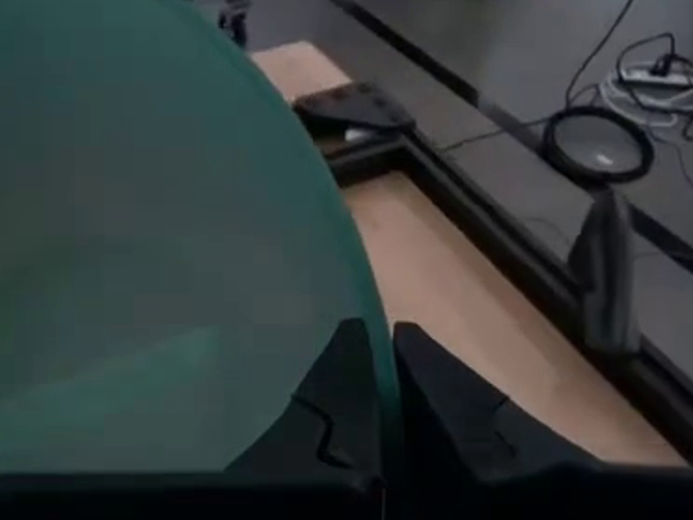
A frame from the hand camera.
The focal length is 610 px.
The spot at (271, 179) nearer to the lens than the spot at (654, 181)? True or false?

True

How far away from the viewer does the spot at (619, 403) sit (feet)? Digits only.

1.0

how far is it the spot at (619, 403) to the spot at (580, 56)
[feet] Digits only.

6.8

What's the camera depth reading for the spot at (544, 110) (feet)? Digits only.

6.1

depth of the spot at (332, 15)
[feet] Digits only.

7.5

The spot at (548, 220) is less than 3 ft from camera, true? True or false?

False

